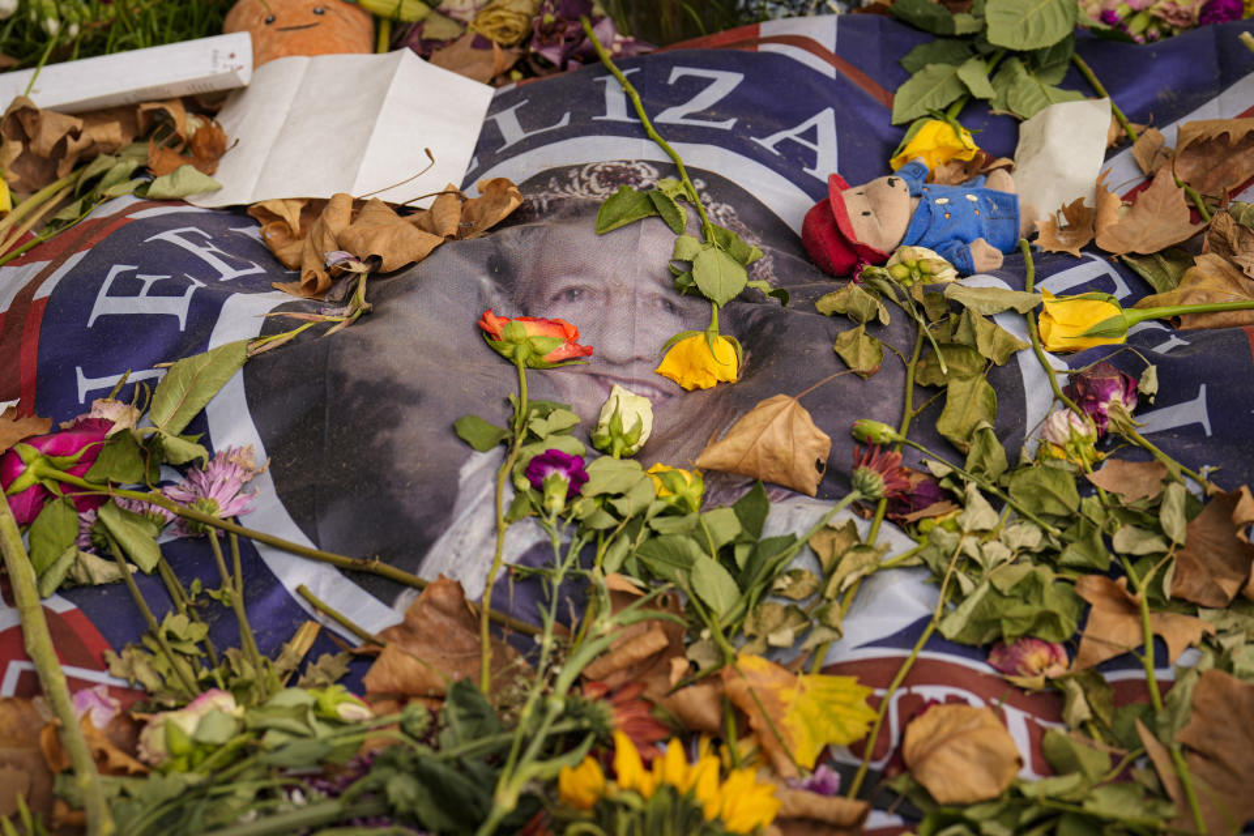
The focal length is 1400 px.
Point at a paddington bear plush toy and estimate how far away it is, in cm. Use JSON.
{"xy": [913, 220], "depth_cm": 90.0}
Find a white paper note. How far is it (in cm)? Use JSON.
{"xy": [348, 128], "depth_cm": 99.2}
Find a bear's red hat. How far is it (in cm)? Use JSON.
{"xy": [835, 234], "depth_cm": 90.6}
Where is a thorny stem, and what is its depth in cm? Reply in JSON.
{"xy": [273, 540], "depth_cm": 72.6}
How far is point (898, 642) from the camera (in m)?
0.69
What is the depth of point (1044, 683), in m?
0.67
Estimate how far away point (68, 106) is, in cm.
100.7
